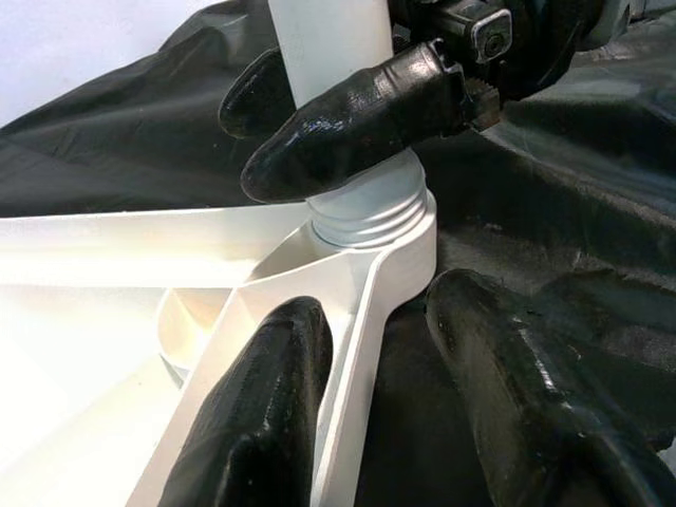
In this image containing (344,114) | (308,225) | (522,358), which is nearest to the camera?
(522,358)

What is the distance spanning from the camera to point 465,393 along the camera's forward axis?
0.08 m

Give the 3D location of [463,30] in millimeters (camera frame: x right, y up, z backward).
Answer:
(34, 63, -121)

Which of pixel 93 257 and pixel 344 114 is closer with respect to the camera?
pixel 344 114

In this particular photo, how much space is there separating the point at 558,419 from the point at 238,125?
0.16 meters

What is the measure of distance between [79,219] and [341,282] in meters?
0.15

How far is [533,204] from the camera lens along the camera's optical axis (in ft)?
0.64

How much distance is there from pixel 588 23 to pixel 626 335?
4.08 inches

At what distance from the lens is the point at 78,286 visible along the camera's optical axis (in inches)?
7.27

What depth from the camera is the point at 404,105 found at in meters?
0.13

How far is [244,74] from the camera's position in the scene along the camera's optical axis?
0.17 m

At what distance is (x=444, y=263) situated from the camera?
0.19 metres

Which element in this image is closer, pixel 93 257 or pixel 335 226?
pixel 335 226

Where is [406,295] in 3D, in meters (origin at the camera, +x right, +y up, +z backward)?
(0.025, -0.017, -0.167)

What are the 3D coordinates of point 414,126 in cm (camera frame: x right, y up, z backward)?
(2.2, 3.7, -12.9)

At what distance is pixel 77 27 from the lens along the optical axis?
1.703ft

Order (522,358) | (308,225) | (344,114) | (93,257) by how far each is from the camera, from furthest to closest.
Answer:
(93,257)
(308,225)
(344,114)
(522,358)

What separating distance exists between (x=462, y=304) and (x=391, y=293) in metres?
0.07

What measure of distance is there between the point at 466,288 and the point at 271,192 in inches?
2.92

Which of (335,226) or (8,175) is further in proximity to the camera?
(8,175)

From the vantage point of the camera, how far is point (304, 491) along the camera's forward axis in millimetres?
68

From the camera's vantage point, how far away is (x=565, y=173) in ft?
0.67

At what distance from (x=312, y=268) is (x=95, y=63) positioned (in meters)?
0.56
